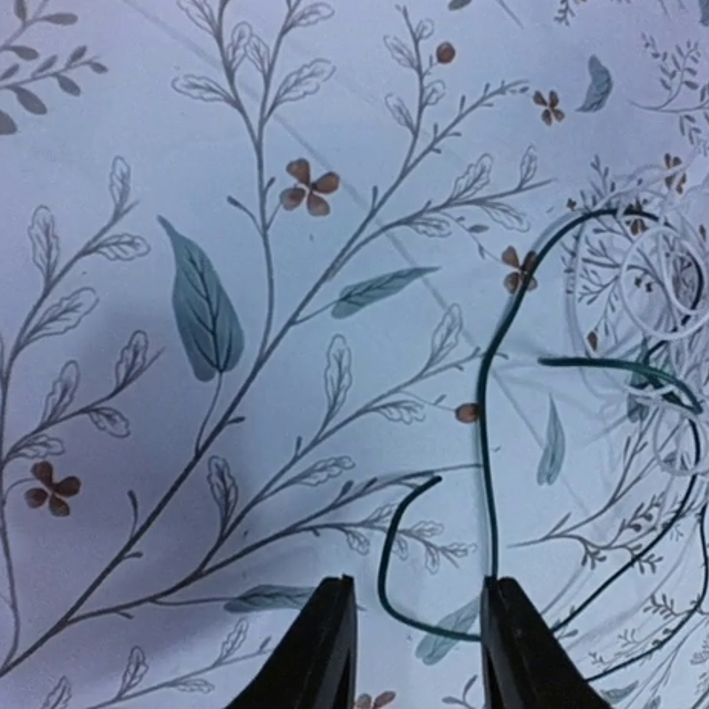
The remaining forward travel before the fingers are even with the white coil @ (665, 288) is 105 mm.
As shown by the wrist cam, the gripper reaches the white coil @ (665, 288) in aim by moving up.
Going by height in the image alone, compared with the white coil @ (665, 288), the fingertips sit lower.
